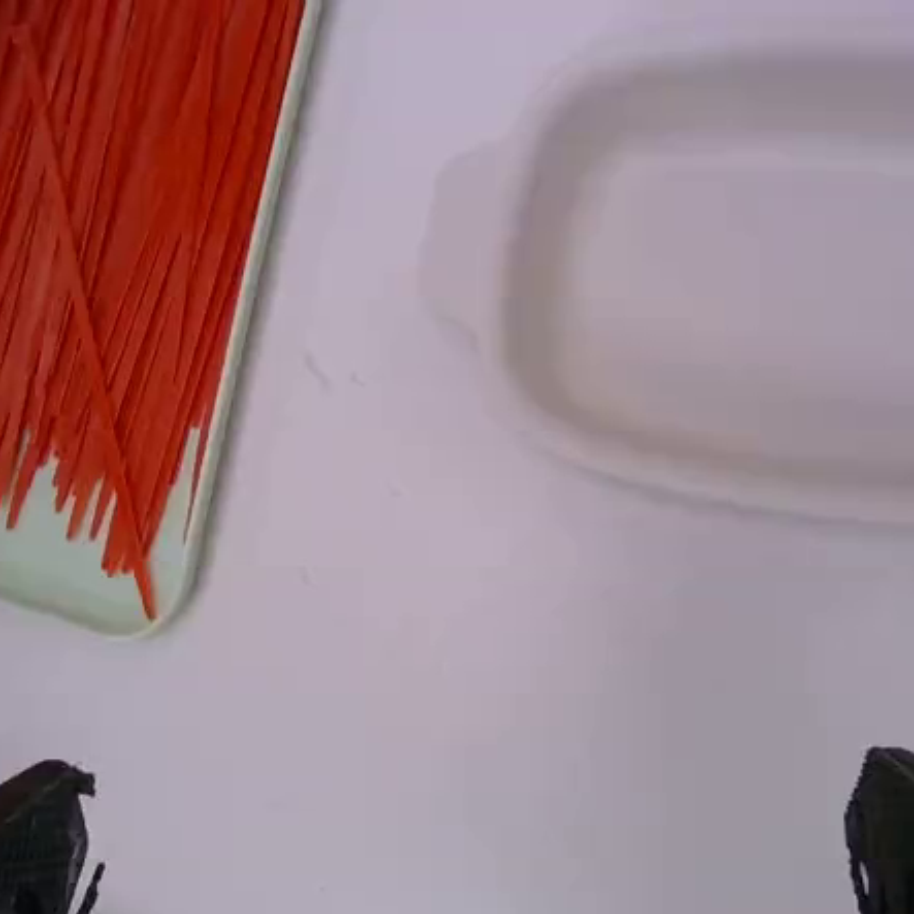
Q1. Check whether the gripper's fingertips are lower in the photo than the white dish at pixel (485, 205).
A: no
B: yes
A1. B: yes

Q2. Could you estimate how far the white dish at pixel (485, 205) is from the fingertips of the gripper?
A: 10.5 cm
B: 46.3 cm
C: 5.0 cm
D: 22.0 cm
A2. D: 22.0 cm

